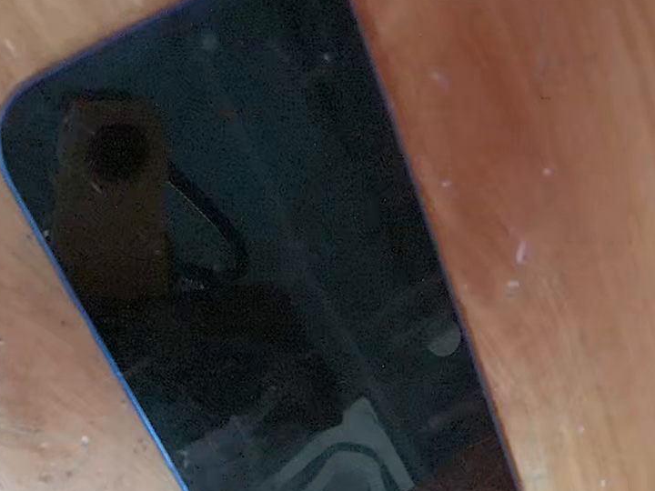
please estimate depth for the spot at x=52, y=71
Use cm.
11.1cm
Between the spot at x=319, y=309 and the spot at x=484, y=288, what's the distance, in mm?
43mm
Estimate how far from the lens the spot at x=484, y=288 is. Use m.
0.152m
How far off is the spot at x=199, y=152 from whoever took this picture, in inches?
4.8in
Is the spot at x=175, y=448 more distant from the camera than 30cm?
No
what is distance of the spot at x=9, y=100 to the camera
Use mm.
110mm
